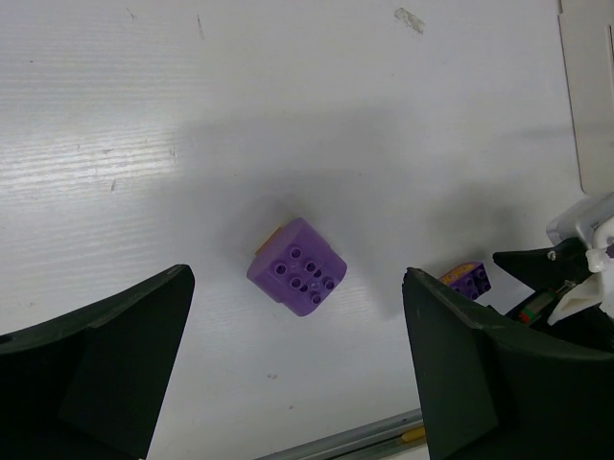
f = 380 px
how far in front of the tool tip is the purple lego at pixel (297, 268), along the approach 7.5 centimetres
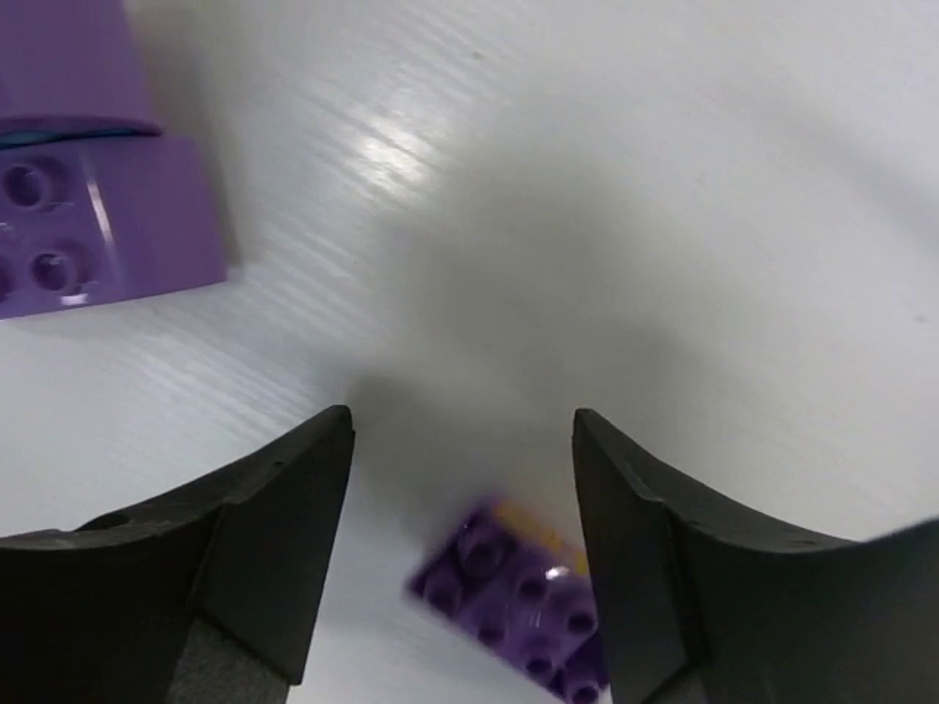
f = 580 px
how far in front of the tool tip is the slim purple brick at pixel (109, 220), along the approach 0.6 centimetres
